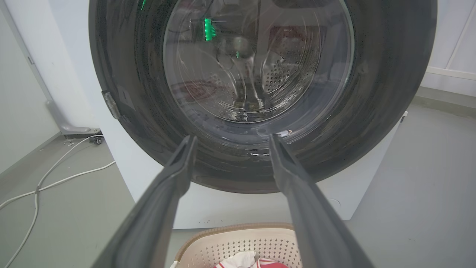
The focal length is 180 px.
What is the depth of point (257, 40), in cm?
31.3
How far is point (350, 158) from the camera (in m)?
0.336
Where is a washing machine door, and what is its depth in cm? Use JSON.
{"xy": [386, 85], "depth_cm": 27.2}
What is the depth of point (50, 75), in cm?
86.3
